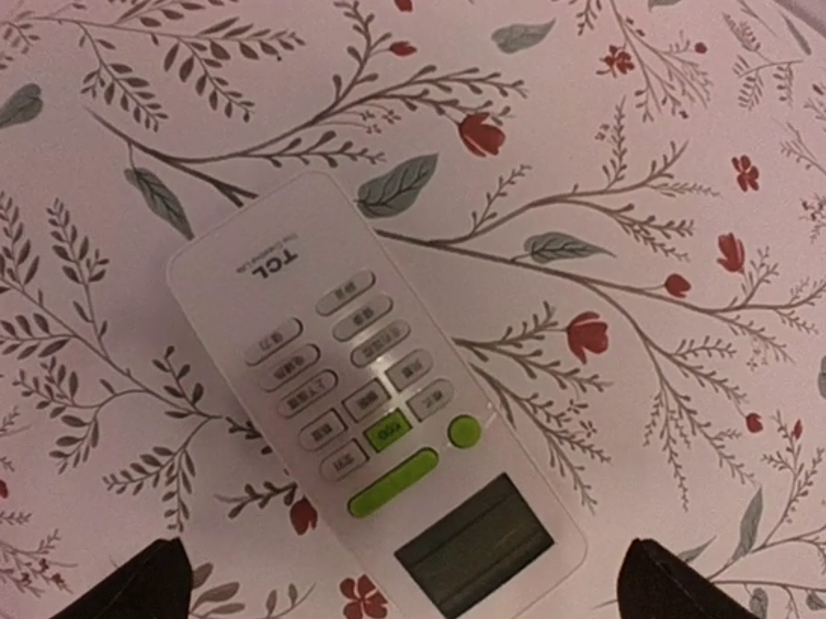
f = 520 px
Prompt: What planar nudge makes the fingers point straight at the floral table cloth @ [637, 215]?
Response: Right by 3.2 inches, then up by 1.9 inches.

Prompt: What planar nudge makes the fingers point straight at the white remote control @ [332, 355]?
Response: Left by 0.7 inches, then up by 0.9 inches.

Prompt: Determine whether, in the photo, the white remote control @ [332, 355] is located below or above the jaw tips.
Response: Above.

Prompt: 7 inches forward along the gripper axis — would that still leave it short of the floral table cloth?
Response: No.

